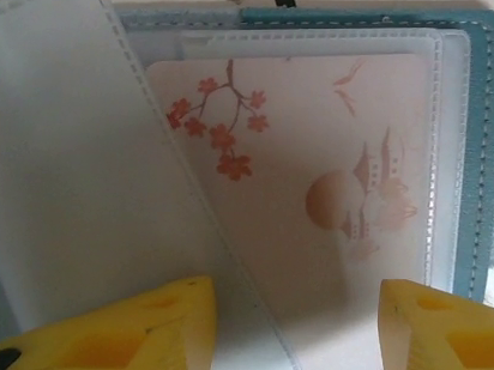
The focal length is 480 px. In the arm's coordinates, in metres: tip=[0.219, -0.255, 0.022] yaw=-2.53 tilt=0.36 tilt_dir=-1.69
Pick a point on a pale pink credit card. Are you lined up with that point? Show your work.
Pale pink credit card: at (315, 174)
Going straight down, the gripper lands at: (290, 288)
Offset right in the image ~ 0.005 m
Offset up in the image ~ 0.025 m
Image right, in the arm's axes = (cos(yaw), sin(yaw)) = (cos(-2.53), sin(-2.53)) = (-0.819, -0.574)
Image up, in the arm's axes = (-sin(yaw), cos(yaw)) = (0.574, -0.819)
Move = offset right * image right + offset up * image up = 0.005 * (-0.819, -0.574) + 0.025 * (0.574, -0.819) = (0.010, -0.023) m
Goal = tip + move = (0.219, -0.255) + (0.010, -0.023) = (0.229, -0.278) m
Distance to move = sqrt(0.010**2 + (-0.023)**2) = 0.025 m
Lined up (within 0.02 m)? 0.025 >= 0.02, so no
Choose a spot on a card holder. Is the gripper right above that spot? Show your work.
Card holder: at (491, 138)
Going straight down, the gripper lands at: (290, 288)
Offset right in the image ~ 0.048 m
Offset up in the image ~ 0.029 m
Image right, in the arm's axes = (cos(yaw), sin(yaw)) = (cos(-2.53), sin(-2.53)) = (-0.819, -0.574)
Image up, in the arm's axes = (-sin(yaw), cos(yaw)) = (0.574, -0.819)
Move = offset right * image right + offset up * image up = 0.048 * (-0.819, -0.574) + 0.029 * (0.574, -0.819) = (-0.023, -0.051) m
Goal = tip + move = (0.219, -0.255) + (-0.023, -0.051) = (0.196, -0.306) m
Distance to move = sqrt((-0.023)**2 + (-0.051)**2) = 0.056 m
Lined up (within 0.02 m)? 0.056 >= 0.02, so no
